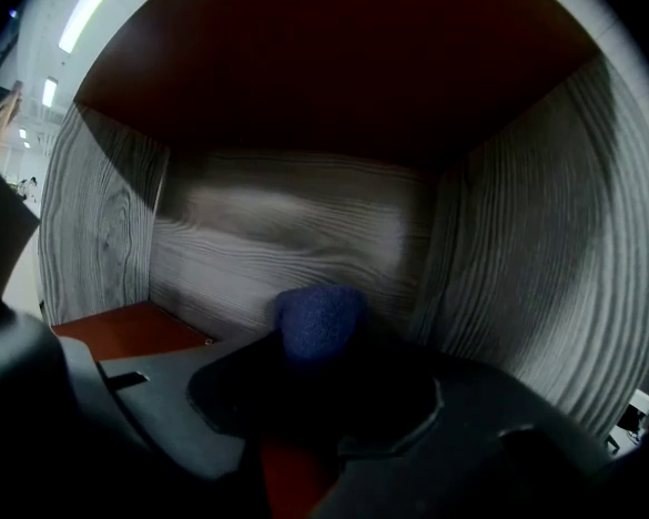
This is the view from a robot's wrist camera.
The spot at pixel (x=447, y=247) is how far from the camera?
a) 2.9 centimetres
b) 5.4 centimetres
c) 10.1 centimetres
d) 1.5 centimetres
c) 10.1 centimetres
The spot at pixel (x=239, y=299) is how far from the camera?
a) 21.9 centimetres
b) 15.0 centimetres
b) 15.0 centimetres
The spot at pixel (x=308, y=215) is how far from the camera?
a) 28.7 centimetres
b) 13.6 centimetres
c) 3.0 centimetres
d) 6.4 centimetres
b) 13.6 centimetres
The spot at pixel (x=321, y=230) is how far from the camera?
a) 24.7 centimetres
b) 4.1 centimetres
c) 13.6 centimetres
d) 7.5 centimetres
c) 13.6 centimetres
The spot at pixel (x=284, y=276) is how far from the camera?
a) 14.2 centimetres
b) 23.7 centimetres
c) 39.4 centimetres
a) 14.2 centimetres
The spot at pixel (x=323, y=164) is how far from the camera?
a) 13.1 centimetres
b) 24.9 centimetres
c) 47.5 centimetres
a) 13.1 centimetres
